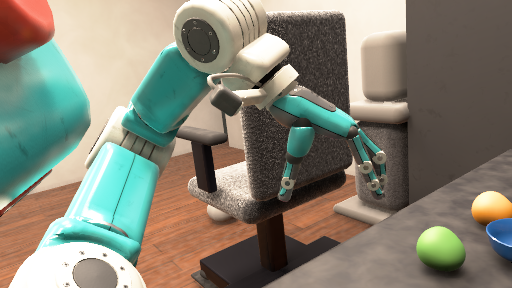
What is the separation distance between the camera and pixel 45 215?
303.3 cm

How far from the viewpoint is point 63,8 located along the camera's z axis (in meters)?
3.62

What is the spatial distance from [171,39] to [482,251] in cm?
420.2

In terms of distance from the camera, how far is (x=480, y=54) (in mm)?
1670

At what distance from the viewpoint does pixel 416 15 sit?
6.112 feet

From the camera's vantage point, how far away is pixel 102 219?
11.68 inches

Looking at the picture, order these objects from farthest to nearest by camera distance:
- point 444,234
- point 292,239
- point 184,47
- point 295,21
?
point 292,239
point 295,21
point 444,234
point 184,47

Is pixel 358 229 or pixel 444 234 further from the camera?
pixel 358 229

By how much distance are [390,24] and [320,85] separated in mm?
1538

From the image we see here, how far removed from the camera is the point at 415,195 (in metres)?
2.10

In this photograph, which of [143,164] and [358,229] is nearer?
[143,164]

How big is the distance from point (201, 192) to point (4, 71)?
1487 millimetres

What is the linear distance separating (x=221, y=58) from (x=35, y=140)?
0.21 meters

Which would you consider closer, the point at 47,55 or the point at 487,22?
the point at 47,55

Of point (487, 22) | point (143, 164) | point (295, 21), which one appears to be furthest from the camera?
point (487, 22)

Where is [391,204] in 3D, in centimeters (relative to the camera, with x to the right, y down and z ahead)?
(79.8, 35.6, 219.8)

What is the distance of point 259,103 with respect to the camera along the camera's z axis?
11.72 inches

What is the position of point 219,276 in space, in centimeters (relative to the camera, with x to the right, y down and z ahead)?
(-16.4, 59.6, 167.9)

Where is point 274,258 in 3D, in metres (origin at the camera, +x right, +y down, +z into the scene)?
(0.082, 0.505, 1.646)

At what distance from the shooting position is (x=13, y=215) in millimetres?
3116

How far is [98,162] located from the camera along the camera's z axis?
13.79 inches

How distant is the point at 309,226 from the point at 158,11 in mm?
3071

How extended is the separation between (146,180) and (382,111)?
1.88m
